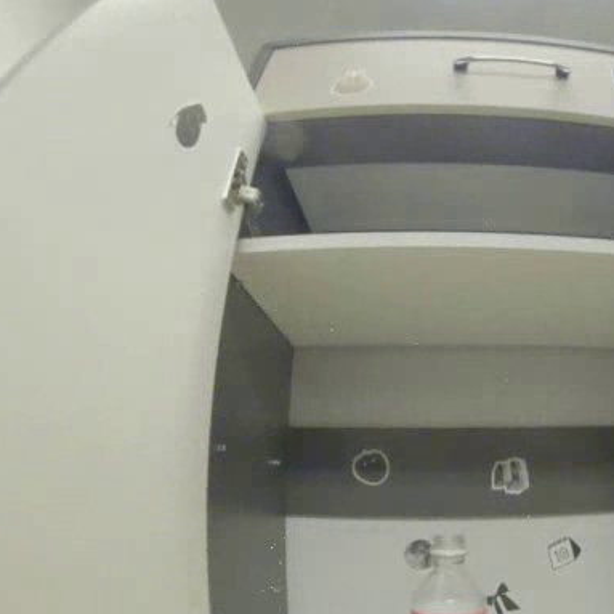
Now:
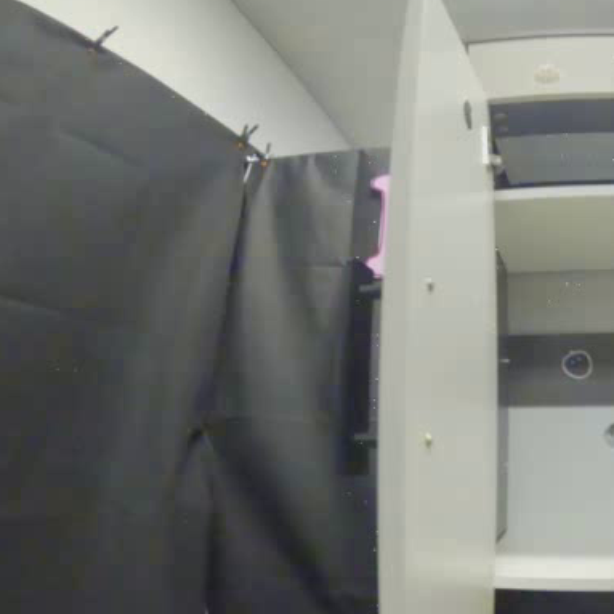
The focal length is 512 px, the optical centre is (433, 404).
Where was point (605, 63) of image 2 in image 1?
[435, 69]
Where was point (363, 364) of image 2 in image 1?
hidden
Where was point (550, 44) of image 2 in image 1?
[374, 51]
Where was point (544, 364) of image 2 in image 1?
[329, 466]
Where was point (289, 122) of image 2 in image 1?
hidden
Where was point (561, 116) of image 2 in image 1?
[371, 139]
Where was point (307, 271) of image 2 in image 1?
hidden
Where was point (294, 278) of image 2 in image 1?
hidden
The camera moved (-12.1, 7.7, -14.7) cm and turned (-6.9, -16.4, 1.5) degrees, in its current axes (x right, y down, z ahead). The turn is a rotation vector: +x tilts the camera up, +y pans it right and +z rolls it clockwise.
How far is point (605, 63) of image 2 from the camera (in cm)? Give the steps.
Match in image 1: (435, 69)
Lens distortion: too large to triangulate
Depth: about 50.2 cm
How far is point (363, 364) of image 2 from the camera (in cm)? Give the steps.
Match in image 1: hidden, so can't triangulate
Depth: about 107.4 cm
